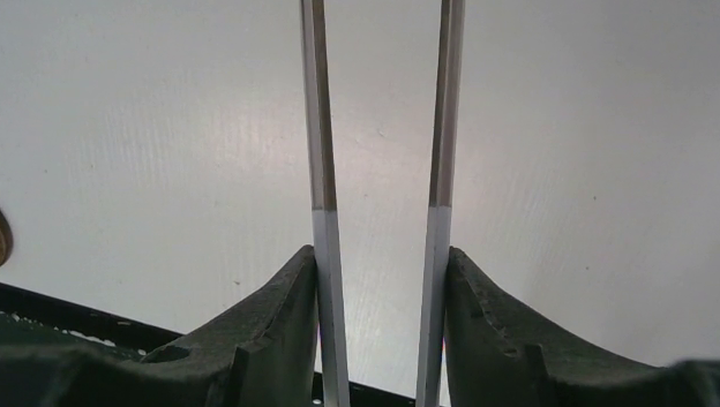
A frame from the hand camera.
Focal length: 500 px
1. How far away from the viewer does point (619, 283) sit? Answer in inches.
About 10.9 in from the camera.
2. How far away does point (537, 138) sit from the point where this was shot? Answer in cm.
About 24.4 cm.
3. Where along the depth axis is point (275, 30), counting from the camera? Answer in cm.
Maybe 24.7 cm.
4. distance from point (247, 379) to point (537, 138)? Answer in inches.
It comes to 8.5 in.
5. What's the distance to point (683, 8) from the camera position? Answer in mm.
I'd say 199 mm.
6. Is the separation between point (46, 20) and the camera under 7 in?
no
